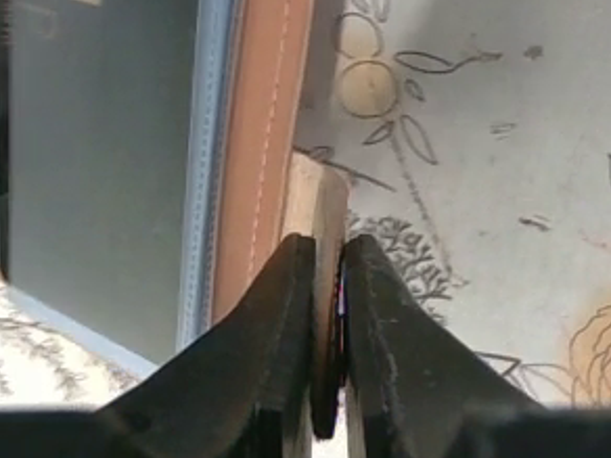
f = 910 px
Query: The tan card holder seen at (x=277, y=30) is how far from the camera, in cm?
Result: 15.1
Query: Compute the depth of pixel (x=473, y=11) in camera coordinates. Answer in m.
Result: 0.153
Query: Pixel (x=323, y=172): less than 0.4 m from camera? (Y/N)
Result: Y
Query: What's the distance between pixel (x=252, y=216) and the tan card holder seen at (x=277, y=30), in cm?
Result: 3.4
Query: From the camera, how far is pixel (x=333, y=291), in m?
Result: 0.121
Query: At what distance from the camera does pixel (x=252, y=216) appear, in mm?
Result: 165
